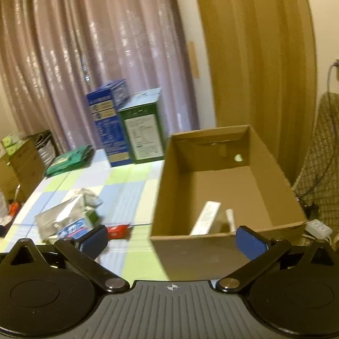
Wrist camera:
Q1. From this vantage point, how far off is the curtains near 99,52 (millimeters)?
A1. Its depth is about 1302 millimeters.

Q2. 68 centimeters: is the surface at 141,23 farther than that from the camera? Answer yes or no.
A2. yes

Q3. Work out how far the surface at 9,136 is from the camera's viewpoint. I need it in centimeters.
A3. Maybe 119.6 centimeters.

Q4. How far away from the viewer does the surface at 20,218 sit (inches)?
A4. About 21.6 inches.

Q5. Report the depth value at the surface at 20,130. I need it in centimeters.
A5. Looks like 162.5 centimeters.

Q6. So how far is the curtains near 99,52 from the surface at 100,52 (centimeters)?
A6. I'd say 0.8 centimeters.

